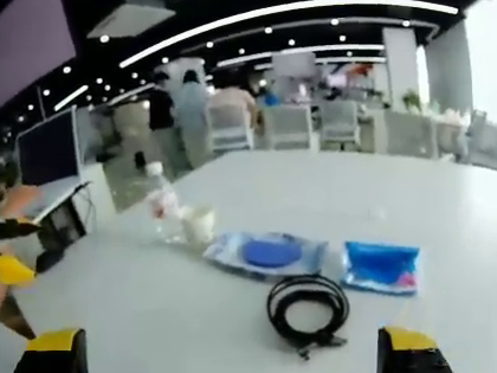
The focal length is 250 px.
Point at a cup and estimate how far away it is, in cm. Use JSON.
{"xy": [198, 239], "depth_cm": 48.2}
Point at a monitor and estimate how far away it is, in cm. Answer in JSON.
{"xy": [49, 147], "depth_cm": 65.6}
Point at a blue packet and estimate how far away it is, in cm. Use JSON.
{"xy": [376, 268], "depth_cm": 34.2}
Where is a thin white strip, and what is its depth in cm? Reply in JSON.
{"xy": [191, 34], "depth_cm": 368.2}
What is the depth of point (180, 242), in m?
0.546
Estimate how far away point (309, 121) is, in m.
2.234
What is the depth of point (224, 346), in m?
0.293
